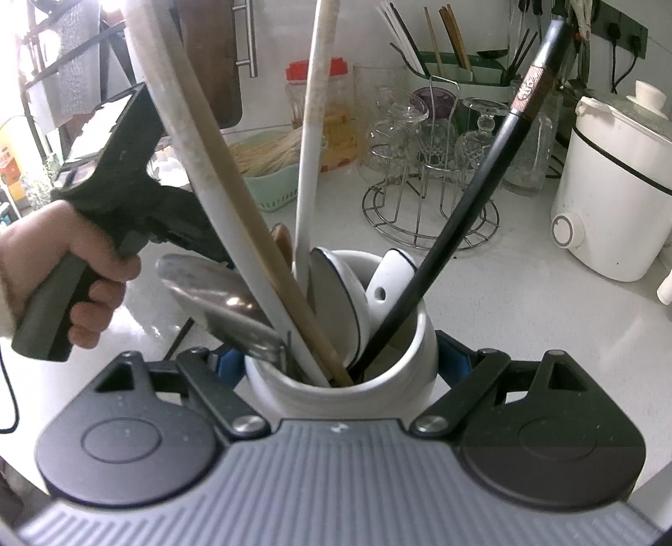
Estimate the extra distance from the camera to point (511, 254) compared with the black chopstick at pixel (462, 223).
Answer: 222 mm.
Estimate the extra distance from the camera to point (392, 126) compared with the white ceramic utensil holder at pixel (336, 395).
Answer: 242 mm.
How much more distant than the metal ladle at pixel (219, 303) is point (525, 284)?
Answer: 193 mm.
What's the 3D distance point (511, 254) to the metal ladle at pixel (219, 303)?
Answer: 317 mm.
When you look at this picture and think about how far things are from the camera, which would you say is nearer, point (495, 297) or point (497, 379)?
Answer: Point (497, 379).
